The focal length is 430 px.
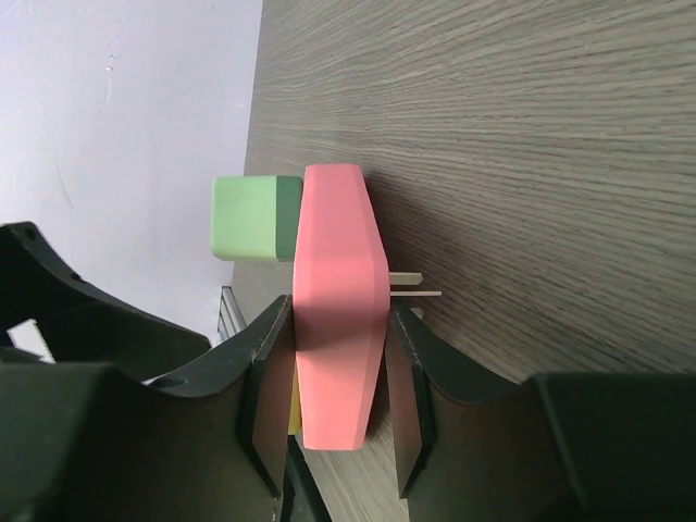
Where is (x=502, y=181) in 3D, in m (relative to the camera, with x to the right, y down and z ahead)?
(0.053, -0.028, 0.147)

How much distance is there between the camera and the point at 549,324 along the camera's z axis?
5.01 inches

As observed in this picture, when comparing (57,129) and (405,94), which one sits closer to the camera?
(405,94)

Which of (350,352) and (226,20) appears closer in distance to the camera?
(350,352)

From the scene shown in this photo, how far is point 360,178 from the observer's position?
0.201 meters

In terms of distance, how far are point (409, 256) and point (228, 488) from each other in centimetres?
14.3

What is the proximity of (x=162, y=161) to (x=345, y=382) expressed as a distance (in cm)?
51.2

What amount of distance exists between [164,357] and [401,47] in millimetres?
203

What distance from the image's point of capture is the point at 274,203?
20.7cm

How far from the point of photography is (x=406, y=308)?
0.136 meters

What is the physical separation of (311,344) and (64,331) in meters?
0.153

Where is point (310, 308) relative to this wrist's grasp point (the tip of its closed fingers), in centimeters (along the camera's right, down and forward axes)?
(-0.9, -0.3, -1.8)

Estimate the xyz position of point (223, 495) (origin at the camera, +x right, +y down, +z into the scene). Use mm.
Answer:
(-21, 38, 69)

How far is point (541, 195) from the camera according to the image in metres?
0.133

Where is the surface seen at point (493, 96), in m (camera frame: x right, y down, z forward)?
(0.052, -0.060, 0.154)

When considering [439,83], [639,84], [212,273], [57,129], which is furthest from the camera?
[212,273]

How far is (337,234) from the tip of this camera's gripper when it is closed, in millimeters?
27

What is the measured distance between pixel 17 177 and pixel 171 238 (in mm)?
190

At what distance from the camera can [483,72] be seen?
16.0 cm

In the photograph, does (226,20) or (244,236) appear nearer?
(244,236)

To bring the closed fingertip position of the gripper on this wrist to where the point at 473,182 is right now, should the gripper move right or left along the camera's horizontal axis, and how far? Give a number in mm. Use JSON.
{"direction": "right", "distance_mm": 50}

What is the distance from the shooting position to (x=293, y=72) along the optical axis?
387mm

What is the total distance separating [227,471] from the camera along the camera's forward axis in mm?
67

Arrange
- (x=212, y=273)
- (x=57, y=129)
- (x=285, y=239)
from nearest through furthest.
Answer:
1. (x=285, y=239)
2. (x=57, y=129)
3. (x=212, y=273)

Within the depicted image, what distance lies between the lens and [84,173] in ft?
1.778

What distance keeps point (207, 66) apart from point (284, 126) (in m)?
0.233

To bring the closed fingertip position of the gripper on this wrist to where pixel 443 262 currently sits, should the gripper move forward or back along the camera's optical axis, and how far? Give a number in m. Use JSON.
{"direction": "forward", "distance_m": 0.026}
